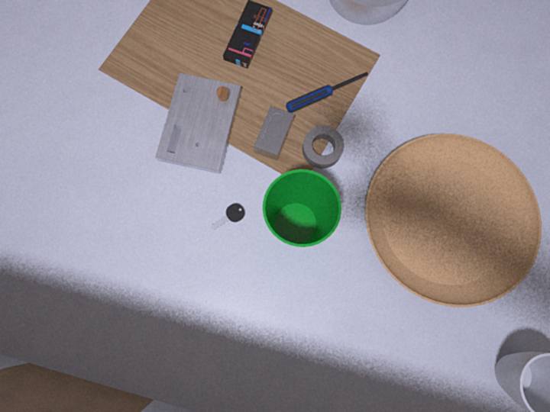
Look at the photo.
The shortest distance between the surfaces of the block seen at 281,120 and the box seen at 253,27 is 76 mm.
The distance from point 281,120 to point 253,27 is 154 mm.
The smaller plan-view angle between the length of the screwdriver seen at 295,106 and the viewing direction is 62°.
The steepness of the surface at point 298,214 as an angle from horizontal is 0°.
